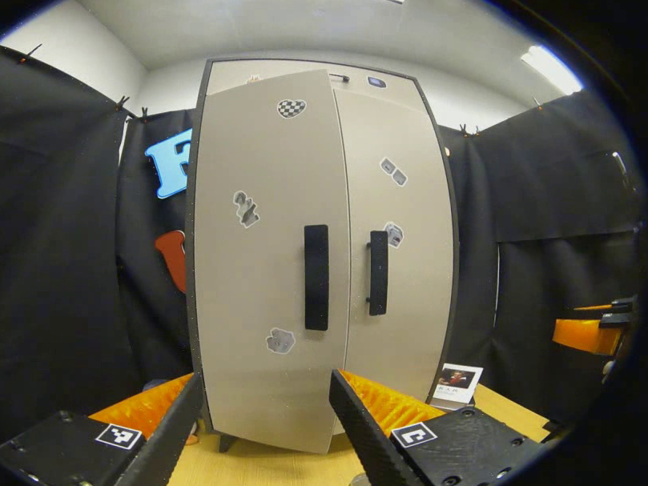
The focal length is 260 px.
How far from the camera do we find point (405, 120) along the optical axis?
1.418 ft

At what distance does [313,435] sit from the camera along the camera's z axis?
0.326m

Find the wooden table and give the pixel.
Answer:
[267, 483]

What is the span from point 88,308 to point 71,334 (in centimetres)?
14.4

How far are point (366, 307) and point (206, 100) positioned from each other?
1.683 ft

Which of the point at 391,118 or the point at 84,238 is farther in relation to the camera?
the point at 84,238

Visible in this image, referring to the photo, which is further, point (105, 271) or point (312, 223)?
point (105, 271)

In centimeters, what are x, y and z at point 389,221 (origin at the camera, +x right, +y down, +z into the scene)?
(10.2, -3.9, 39.1)

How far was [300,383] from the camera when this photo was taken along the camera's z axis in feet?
1.121

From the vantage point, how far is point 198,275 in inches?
15.10

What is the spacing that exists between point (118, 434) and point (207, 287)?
14.08 inches

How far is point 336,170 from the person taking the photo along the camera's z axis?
35.3 cm

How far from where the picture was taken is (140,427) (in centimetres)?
5.6

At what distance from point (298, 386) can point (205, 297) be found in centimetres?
22.2

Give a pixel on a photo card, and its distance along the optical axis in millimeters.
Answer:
(457, 383), 567 millimeters

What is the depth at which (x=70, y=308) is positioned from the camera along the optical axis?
521 millimetres

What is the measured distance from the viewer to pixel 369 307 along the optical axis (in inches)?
14.32

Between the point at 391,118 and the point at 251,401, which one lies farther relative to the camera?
the point at 391,118

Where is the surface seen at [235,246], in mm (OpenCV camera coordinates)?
(-133, 4, 374)
